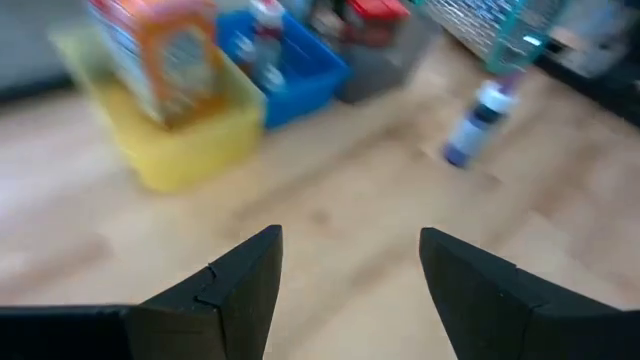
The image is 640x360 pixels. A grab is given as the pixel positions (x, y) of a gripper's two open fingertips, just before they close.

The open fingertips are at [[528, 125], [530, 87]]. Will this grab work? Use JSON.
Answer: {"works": false, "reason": "misses"}

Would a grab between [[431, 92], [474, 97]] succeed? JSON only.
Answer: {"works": false, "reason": "finger_hits_object"}

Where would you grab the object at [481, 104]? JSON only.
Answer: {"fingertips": [[467, 106], [511, 112]]}

